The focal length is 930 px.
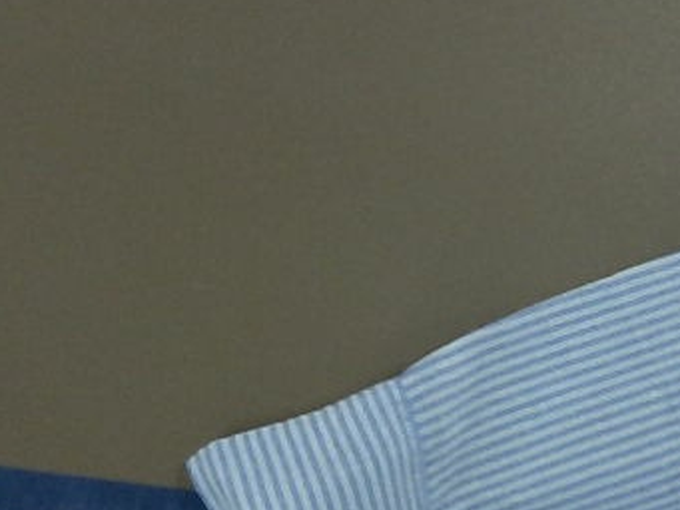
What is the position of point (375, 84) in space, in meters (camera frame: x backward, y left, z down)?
(-0.191, -0.007, -0.035)

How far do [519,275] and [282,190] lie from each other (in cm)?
5.1

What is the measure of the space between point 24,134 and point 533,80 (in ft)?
0.336

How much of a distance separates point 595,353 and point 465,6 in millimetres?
77

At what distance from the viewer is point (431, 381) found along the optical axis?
0.585ft

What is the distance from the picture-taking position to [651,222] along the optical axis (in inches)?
7.69

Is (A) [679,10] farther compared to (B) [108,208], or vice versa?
(A) [679,10]

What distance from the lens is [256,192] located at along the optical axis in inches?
7.26

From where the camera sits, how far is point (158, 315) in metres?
0.178

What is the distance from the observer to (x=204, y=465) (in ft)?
0.557

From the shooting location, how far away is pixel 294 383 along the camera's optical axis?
0.591ft

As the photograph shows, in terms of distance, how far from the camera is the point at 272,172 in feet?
0.609

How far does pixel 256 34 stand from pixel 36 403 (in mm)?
83

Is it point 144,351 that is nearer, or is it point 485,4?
point 144,351

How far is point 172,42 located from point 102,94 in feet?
0.056

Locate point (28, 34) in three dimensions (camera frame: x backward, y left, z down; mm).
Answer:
(-183, 59, -42)

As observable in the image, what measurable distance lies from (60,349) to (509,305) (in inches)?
3.47

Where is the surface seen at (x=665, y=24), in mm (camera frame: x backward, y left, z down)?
(-202, -71, -50)

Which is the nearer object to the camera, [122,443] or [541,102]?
[122,443]

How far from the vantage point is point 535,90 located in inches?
7.71

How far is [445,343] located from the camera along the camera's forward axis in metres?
0.185
